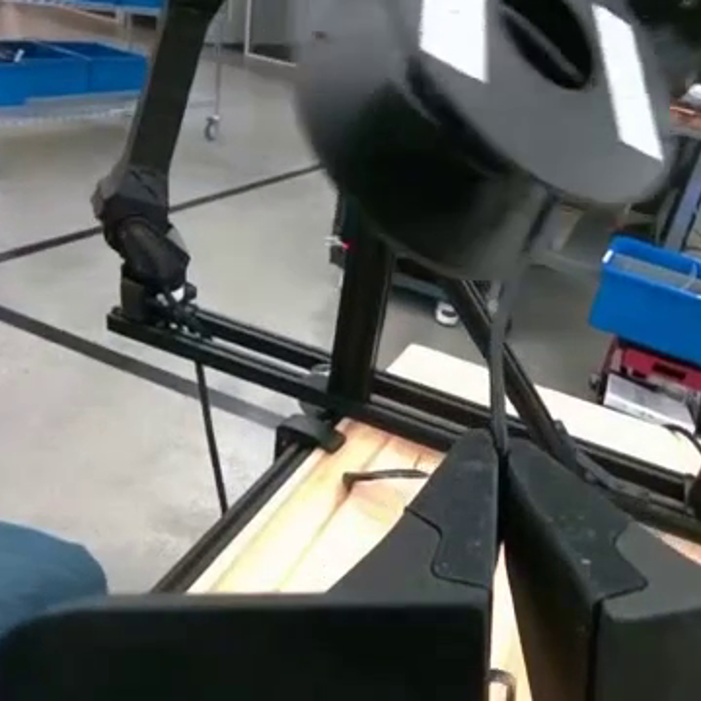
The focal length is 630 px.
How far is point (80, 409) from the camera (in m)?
1.673
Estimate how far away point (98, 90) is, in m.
3.545
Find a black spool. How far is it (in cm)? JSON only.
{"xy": [478, 168], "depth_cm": 10.4}
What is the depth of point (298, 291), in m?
2.550
